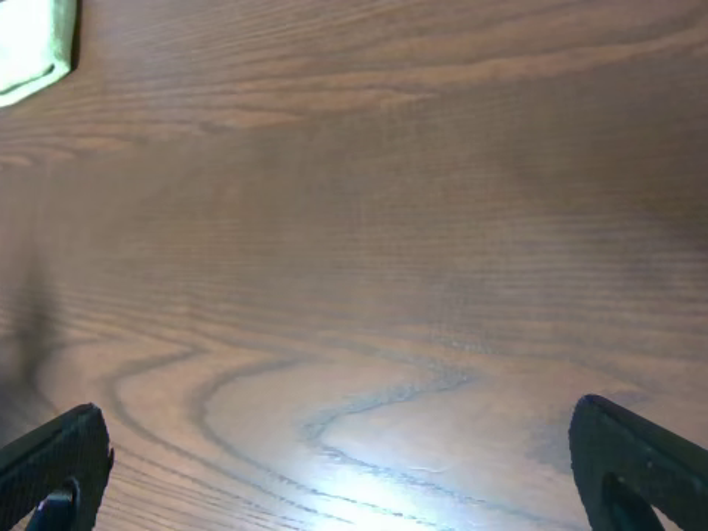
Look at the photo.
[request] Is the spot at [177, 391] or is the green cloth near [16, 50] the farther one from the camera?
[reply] The green cloth near [16, 50] sits farther back.
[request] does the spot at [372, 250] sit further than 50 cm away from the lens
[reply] no
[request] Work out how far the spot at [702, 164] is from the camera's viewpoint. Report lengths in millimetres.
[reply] It's 251 mm away.
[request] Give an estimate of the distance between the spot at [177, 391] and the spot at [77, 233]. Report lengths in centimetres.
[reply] It comes to 20.5 cm.
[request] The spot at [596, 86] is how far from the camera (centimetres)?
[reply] Maybe 28.1 cm.
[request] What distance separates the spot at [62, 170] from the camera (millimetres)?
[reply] Approximately 478 mm.
